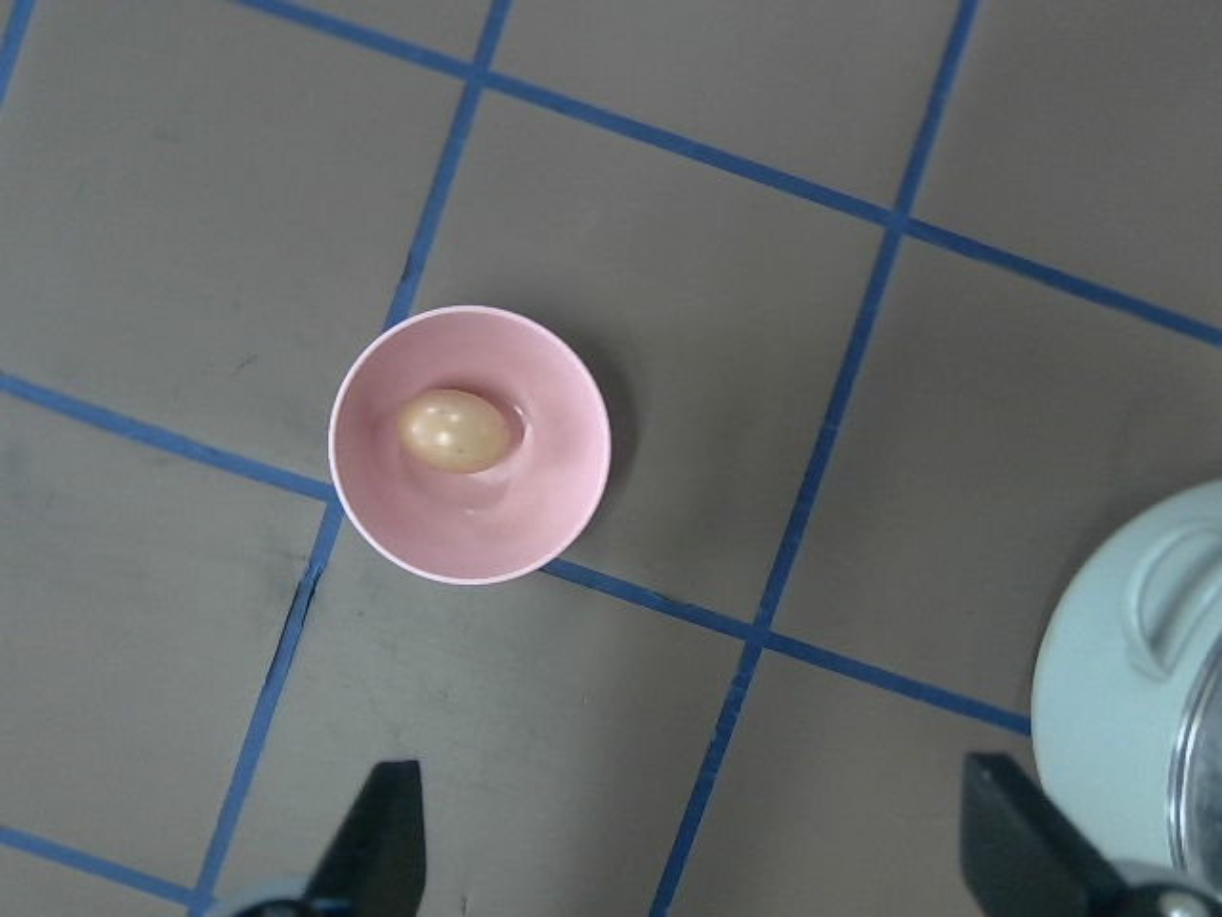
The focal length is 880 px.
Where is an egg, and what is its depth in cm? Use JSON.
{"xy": [455, 430], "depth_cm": 46.9}
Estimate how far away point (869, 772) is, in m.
0.492
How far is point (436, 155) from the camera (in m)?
0.478
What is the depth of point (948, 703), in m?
0.491
